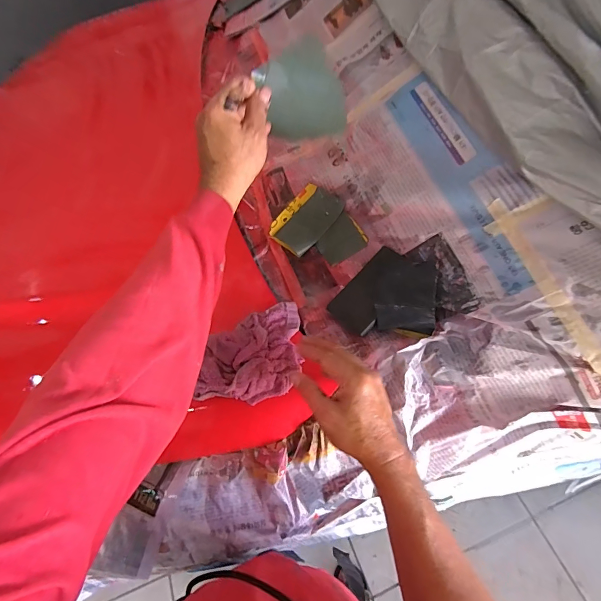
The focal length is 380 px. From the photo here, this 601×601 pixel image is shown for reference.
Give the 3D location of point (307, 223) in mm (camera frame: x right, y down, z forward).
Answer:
(12, -121, 593)

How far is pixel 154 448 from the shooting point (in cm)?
33.3

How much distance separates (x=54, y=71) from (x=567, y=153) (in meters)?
1.149

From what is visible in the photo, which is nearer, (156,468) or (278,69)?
(278,69)

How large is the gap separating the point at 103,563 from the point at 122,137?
31.47 inches

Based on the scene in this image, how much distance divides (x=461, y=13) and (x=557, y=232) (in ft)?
1.036

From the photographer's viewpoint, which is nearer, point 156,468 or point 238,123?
point 238,123

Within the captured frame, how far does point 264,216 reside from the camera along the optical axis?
627mm

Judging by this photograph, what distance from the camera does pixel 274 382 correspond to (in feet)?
1.618

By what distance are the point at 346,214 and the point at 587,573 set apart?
4.587ft

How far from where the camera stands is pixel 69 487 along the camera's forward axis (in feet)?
0.792

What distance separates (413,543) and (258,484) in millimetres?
239

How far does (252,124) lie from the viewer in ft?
1.312

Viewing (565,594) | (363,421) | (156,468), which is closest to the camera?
(363,421)

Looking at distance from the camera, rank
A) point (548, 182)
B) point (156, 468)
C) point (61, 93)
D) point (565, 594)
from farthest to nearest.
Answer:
point (565, 594), point (61, 93), point (156, 468), point (548, 182)

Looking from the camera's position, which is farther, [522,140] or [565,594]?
[565,594]

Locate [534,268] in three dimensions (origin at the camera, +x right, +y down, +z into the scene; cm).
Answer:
(27.2, -3.7, 43.9)

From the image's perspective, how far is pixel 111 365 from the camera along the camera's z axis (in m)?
0.315

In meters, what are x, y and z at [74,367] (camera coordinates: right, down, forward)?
(-0.183, 0.054, 0.306)

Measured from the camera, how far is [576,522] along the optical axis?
1.224 meters

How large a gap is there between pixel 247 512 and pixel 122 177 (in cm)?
72.9

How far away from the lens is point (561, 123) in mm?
426

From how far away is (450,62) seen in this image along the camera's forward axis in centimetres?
50.2
